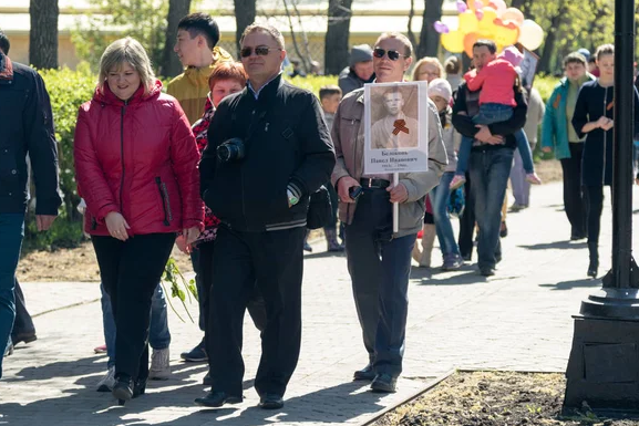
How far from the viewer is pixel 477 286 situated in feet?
38.9

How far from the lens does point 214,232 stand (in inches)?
300

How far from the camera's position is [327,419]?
693cm

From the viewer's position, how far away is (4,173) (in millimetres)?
7459

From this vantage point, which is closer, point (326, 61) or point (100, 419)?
point (100, 419)

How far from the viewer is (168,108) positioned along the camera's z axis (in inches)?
292

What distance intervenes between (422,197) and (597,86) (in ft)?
16.0

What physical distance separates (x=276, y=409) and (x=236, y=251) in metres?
0.84

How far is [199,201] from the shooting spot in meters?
7.42

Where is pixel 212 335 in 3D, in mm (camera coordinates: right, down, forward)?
(-554, 634, 7244)

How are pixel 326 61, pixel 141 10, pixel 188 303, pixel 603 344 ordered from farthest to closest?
1. pixel 141 10
2. pixel 326 61
3. pixel 188 303
4. pixel 603 344

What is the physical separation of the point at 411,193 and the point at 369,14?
40.7m

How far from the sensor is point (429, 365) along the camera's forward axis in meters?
8.32

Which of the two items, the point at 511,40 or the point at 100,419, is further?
the point at 511,40

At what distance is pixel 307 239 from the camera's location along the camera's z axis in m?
15.4

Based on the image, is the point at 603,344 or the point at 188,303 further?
the point at 188,303

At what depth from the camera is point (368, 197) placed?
7.90 metres

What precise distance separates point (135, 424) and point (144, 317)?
2.22 feet

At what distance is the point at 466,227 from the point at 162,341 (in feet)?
19.9

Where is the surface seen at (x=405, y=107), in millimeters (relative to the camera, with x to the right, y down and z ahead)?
(487, -593, 7912)

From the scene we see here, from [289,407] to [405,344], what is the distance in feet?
6.19

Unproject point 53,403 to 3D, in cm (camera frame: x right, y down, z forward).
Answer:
(-142, 102, 752)

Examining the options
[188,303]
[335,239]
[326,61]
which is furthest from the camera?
[326,61]
